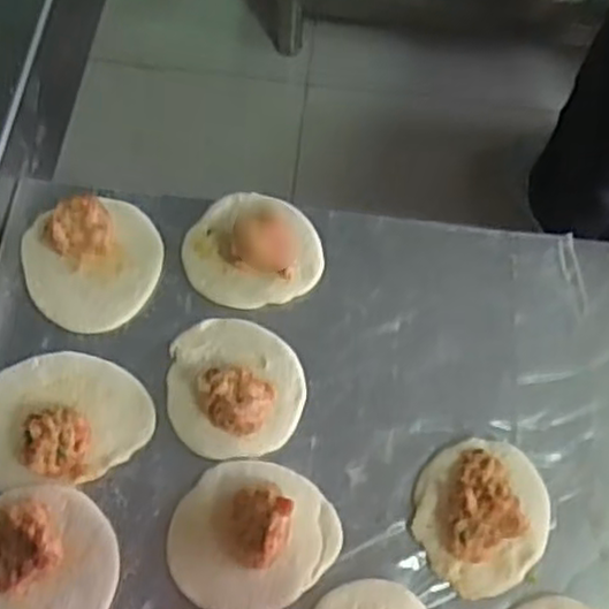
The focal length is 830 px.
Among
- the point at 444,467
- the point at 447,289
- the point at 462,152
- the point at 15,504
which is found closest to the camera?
the point at 15,504

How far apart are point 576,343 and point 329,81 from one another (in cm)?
120.8

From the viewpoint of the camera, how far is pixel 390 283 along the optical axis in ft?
1.908

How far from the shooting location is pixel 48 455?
48.5 centimetres

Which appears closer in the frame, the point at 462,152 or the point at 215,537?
the point at 215,537

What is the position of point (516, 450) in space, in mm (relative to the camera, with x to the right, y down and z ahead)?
(134, 93, 526)

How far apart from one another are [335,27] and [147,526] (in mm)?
1317

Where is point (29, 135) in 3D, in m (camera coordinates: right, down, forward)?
(-0.205, -0.126, 0.612)

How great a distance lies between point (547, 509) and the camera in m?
0.511

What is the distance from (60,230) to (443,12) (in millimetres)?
1274

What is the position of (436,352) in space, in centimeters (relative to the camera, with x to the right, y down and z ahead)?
(8.9, 3.3, 55.9)

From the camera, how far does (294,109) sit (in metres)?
1.619

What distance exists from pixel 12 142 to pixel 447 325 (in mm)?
334

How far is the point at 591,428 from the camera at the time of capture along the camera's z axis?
534 mm

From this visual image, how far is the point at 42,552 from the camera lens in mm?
466

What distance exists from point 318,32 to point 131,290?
118.2 centimetres

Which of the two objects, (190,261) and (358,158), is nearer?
(190,261)

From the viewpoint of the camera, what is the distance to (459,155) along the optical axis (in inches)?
59.89

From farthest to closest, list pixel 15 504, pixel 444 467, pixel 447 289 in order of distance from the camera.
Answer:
pixel 447 289 → pixel 444 467 → pixel 15 504

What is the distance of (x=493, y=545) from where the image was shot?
485mm

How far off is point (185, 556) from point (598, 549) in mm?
252

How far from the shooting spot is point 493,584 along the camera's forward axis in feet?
1.613

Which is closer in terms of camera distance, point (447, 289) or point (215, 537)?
point (215, 537)
